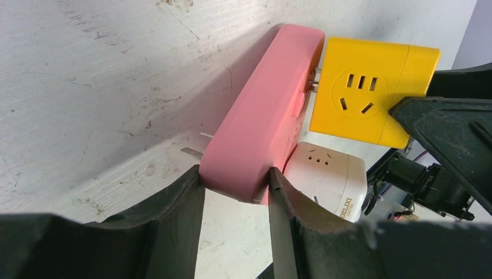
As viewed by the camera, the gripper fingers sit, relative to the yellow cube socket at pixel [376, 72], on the left.
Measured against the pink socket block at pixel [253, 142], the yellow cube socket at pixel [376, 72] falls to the right in the image.
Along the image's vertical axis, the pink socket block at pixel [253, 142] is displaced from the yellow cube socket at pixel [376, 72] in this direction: down.
